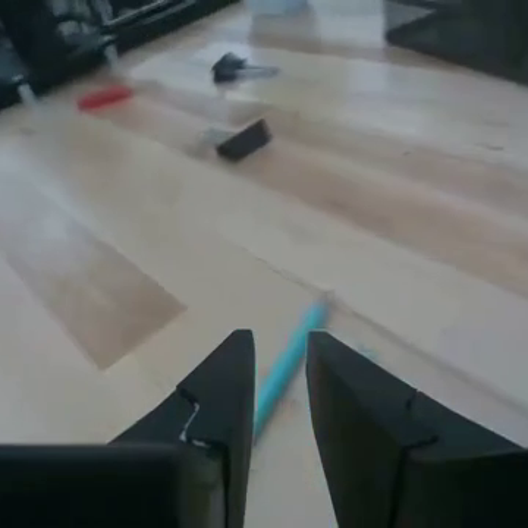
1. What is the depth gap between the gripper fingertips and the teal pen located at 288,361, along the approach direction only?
62 millimeters.
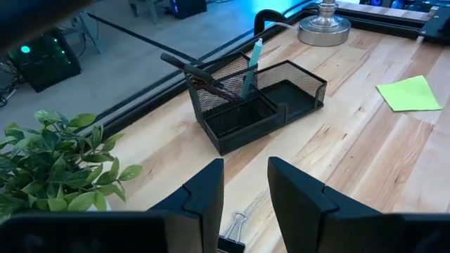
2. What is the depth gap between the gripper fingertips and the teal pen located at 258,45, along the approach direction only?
243 millimeters.
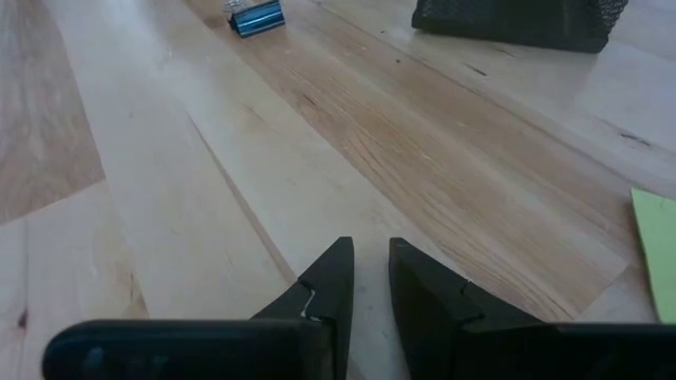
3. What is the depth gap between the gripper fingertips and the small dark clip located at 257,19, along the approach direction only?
152 millimeters.
